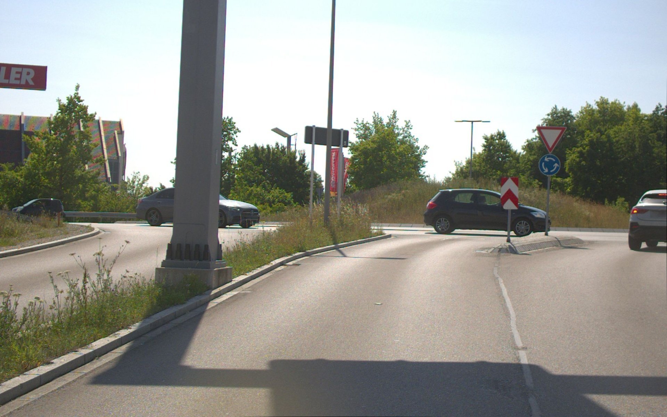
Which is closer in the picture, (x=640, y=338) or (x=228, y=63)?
(x=640, y=338)

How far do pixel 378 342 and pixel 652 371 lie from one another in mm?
2735

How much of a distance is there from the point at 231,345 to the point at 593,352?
11.2 ft

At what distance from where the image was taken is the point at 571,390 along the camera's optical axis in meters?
9.00

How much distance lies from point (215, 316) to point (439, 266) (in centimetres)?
929

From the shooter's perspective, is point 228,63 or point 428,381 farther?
point 228,63

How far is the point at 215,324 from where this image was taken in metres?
12.9

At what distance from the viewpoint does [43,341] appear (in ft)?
34.6

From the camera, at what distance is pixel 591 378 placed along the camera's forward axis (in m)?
9.67

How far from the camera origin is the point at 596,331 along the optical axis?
12.6 meters

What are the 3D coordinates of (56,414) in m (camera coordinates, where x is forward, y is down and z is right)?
(7.99, 1.40, -1.84)

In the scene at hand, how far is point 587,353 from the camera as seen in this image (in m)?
10.9

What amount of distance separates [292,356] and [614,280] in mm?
9911

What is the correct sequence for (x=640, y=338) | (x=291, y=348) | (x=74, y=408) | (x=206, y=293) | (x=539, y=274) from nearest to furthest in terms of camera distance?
1. (x=74, y=408)
2. (x=291, y=348)
3. (x=640, y=338)
4. (x=206, y=293)
5. (x=539, y=274)

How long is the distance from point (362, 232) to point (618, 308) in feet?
52.6

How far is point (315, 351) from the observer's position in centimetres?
1096

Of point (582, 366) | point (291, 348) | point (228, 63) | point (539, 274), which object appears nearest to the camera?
point (582, 366)

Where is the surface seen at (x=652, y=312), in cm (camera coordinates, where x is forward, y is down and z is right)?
(1447, 131, 390)

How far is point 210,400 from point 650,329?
612 cm

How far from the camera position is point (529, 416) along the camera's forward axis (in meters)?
7.94

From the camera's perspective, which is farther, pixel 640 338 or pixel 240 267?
pixel 240 267

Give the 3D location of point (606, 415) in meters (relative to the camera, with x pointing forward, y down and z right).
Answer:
(8.05, 1.42, 1.86)

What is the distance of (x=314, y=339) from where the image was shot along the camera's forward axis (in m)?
11.8
